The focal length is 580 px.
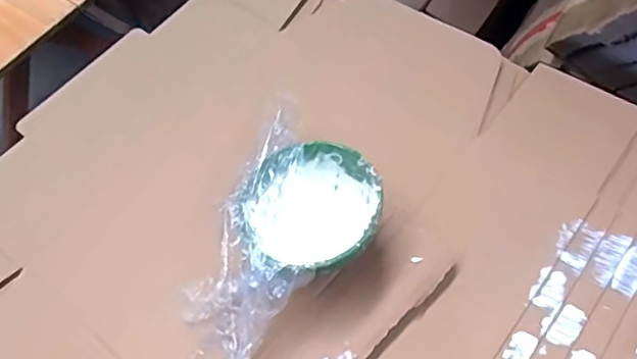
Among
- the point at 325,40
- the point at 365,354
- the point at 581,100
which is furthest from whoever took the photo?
the point at 325,40

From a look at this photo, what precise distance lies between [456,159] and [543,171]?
0.292ft

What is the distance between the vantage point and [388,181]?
0.611 metres

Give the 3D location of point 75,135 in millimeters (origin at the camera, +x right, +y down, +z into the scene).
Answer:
(-267, -49, 638)

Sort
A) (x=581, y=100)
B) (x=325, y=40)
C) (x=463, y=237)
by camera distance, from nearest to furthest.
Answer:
(x=463, y=237)
(x=581, y=100)
(x=325, y=40)

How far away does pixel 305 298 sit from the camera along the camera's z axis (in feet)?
1.783

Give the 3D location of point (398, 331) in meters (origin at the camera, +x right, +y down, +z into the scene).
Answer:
(0.072, 0.138, 0.526)

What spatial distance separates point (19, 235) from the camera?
60.8 centimetres

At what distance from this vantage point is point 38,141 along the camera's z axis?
658 millimetres

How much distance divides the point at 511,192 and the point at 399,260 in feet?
0.463

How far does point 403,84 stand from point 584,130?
207 millimetres

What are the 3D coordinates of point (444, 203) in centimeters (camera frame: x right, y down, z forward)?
(12.8, 2.4, 59.0)

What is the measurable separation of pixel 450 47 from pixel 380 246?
0.983ft

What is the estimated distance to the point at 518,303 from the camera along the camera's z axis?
21.01 inches

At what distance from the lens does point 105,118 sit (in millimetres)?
644

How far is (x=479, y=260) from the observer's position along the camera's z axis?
21.74 inches

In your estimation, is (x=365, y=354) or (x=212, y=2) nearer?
(x=365, y=354)

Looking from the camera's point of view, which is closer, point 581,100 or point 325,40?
point 581,100

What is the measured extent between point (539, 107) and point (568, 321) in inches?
9.84

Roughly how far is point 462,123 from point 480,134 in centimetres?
2.3

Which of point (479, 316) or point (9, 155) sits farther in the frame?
point (9, 155)

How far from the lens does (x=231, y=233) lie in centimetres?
50.6

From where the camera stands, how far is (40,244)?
60.8cm
